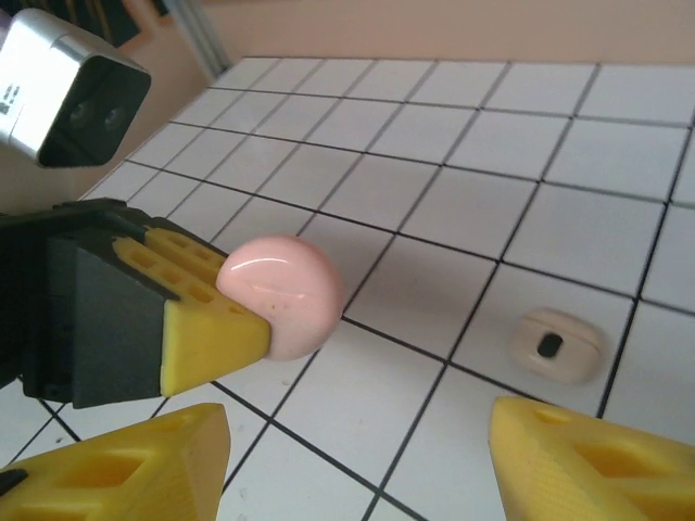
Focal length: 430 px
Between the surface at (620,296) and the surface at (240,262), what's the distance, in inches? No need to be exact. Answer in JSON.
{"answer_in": 11}
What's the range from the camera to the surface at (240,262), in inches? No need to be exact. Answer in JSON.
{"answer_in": 6}
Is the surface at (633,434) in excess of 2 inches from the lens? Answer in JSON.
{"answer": true}
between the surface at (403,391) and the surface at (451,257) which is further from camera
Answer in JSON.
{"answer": "surface at (451,257)"}
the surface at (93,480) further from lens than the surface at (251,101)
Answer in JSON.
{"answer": false}
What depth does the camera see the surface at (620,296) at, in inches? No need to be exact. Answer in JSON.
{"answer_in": 12}
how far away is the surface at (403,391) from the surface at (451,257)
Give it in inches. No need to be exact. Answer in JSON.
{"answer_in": 5}
